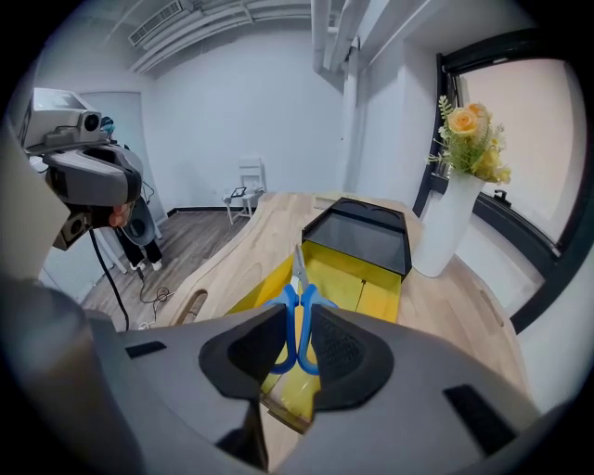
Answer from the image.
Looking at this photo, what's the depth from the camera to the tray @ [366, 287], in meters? 0.243m
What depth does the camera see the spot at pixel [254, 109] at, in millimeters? 1393mm
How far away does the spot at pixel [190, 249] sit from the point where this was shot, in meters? 1.474m
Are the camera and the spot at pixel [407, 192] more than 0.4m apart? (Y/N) Y
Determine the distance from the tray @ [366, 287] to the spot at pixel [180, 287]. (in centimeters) 37.5cm
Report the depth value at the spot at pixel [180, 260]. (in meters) 1.314m
